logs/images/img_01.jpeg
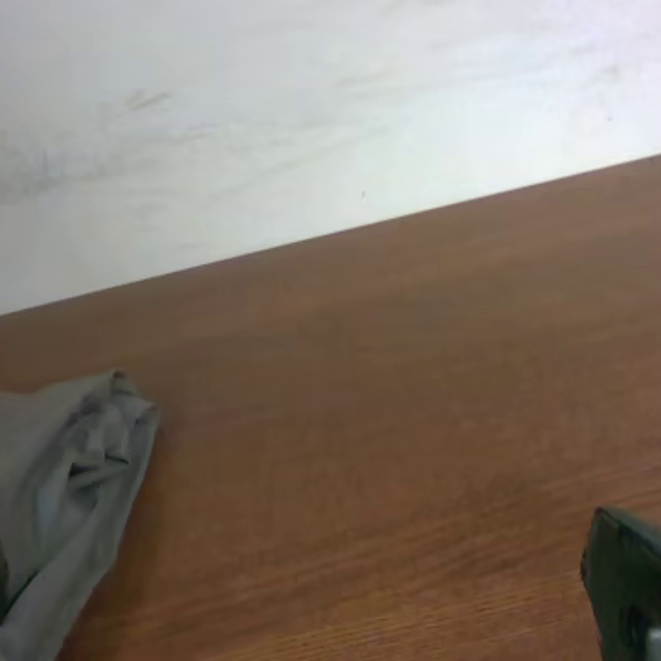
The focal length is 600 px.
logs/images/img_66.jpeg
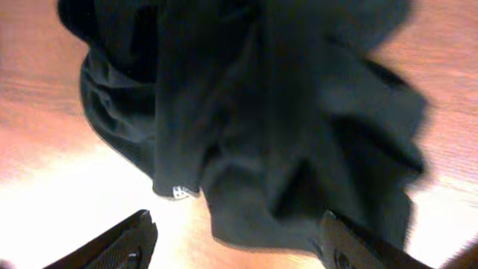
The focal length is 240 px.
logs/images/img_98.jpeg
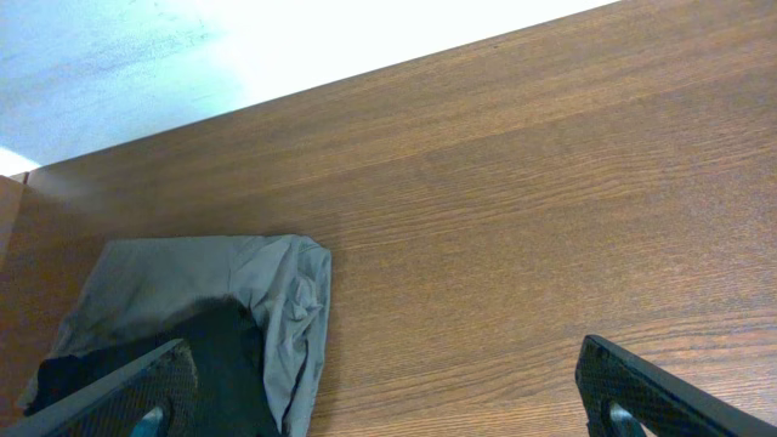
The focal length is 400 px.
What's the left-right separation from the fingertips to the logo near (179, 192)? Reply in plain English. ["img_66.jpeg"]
The side-to-side move that centers the gripper on the logo near (179, 192) is 46 millimeters left.
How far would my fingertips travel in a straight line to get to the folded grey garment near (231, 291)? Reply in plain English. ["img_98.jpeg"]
The Euclidean distance from the gripper fingertips to the folded grey garment near (231, 291) is 358 millimeters.
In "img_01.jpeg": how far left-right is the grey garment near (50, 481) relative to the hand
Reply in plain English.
The TCP must translate sideways to align with the grey garment near (50, 481), by 127 millimeters left.
